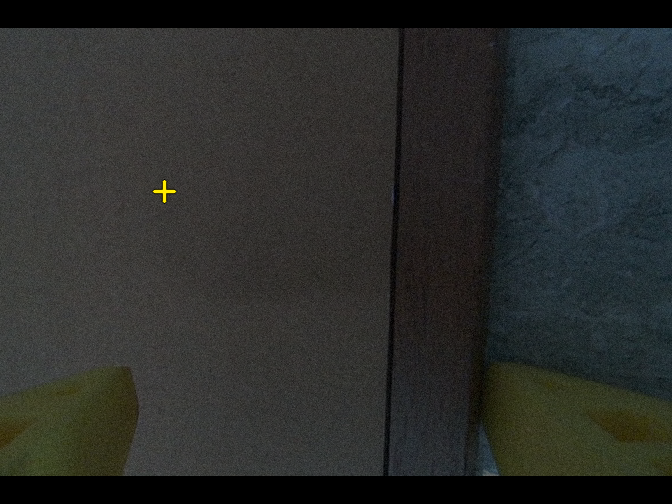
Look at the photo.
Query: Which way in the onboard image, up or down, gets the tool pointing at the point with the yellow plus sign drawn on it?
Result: Up.
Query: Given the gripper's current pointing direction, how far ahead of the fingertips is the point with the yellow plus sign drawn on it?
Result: 4.9 centimetres.
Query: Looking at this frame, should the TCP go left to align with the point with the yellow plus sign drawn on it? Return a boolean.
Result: True
